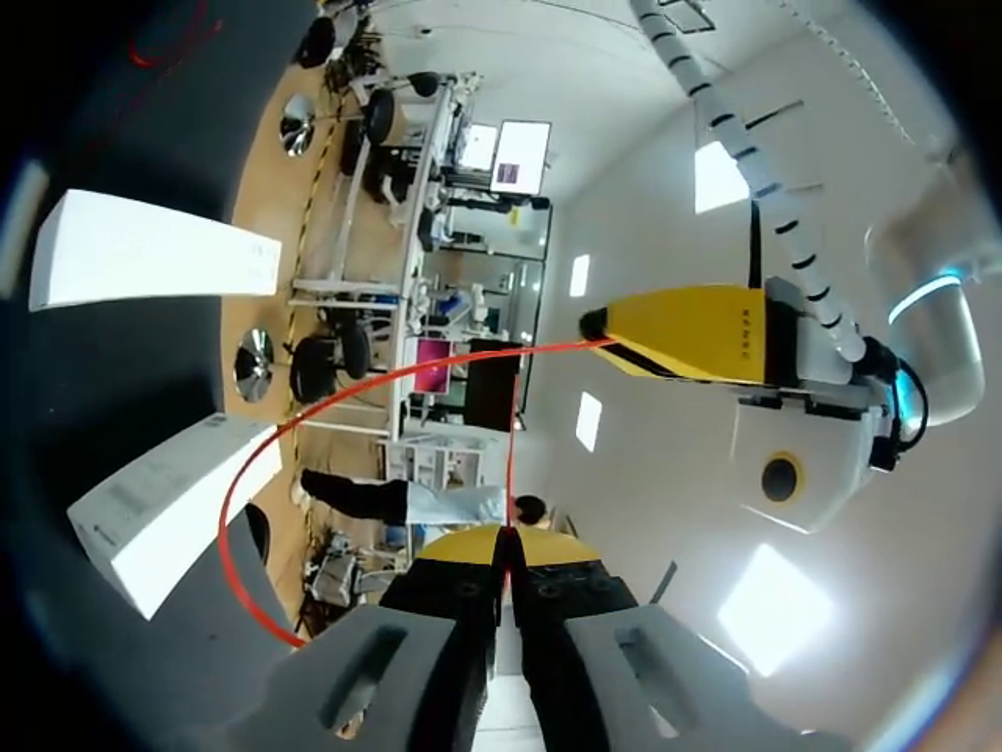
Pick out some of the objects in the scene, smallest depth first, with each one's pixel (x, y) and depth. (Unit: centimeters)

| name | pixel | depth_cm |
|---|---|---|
| round metal stool base | [252, 365] | 127.7 |
| black office chair | [317, 359] | 143.3 |
| white metal workbench | [307, 292] | 177.1 |
| computer monitor | [479, 140] | 188.7 |
| computer monitor | [520, 152] | 191.3 |
| computer monitor | [436, 379] | 211.6 |
| computer monitor | [490, 387] | 222.8 |

